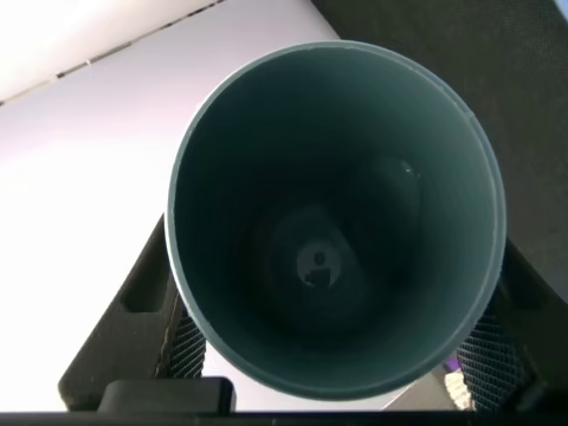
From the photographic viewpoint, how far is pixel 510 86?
0.245 metres

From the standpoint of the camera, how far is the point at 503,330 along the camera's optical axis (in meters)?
0.077

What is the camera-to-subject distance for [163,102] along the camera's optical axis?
0.403m

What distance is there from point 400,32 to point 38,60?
346 millimetres

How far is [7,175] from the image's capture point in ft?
1.244

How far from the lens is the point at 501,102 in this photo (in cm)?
25.8

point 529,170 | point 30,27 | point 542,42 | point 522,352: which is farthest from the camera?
point 30,27

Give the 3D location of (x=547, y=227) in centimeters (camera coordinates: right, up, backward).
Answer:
(19.5, -1.1, -28.1)

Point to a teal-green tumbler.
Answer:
(335, 154)

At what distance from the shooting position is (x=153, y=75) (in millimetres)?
406

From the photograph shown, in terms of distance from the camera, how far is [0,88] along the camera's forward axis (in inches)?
14.99

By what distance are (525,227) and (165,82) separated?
36.8cm

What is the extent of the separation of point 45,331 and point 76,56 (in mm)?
278

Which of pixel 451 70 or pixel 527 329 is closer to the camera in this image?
pixel 527 329

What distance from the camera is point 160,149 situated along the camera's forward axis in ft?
1.302

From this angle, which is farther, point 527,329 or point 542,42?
point 542,42

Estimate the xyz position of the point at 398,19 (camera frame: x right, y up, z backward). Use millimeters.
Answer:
(91, 155, -303)

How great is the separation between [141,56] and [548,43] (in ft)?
1.208
